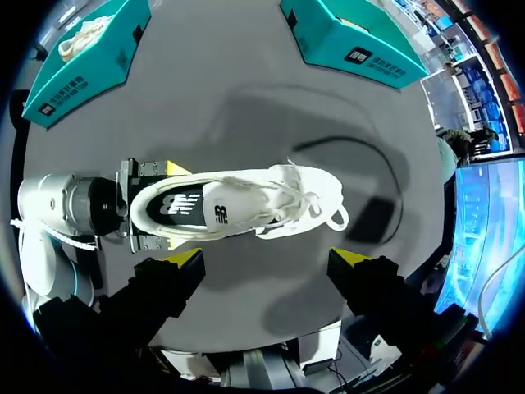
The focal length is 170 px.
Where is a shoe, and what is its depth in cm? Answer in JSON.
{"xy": [277, 201], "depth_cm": 20.7}
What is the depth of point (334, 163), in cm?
31.1
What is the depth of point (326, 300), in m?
0.306
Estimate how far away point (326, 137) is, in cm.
30.8
